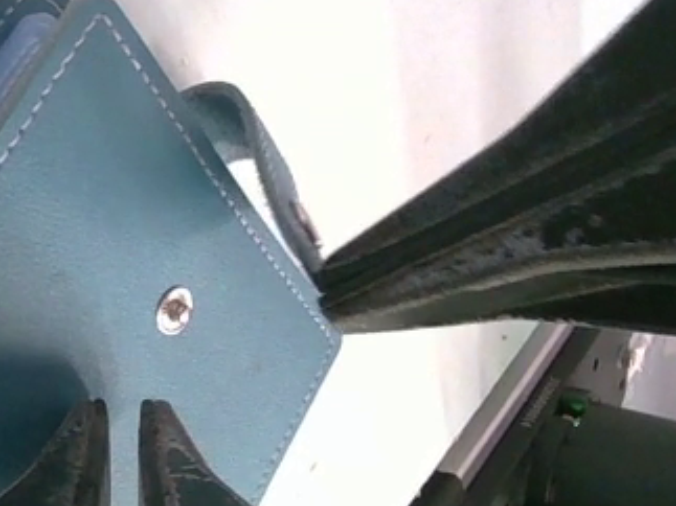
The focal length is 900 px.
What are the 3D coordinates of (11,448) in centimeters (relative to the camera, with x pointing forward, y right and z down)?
(12.7, -4.9, 2.9)

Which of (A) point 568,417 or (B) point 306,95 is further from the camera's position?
(A) point 568,417

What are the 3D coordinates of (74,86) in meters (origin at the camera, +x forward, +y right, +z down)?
(0.125, -0.038, -0.024)

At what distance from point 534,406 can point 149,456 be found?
292mm

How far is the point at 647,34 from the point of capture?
0.107m

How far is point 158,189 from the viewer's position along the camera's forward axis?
143 mm

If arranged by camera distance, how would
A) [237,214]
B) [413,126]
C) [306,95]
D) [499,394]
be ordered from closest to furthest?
[237,214], [306,95], [413,126], [499,394]

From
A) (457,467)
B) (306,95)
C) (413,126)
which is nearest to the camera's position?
(306,95)

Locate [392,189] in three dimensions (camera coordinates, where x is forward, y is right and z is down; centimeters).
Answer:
(25.8, 1.3, -1.7)

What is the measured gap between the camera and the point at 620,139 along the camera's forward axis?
109mm

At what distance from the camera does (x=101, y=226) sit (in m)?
0.134

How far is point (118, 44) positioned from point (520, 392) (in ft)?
0.928

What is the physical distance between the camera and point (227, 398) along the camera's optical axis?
0.559 feet

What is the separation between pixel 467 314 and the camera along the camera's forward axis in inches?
5.30

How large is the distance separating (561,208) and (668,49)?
20 millimetres

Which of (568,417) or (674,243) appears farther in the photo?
(568,417)

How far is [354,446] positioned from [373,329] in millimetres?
135

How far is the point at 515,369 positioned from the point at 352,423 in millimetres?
132

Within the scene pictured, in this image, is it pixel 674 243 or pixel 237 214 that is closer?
pixel 674 243

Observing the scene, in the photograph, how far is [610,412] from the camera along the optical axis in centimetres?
38.8

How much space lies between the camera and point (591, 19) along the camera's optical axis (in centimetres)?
37.9

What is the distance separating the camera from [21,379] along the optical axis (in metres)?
0.126
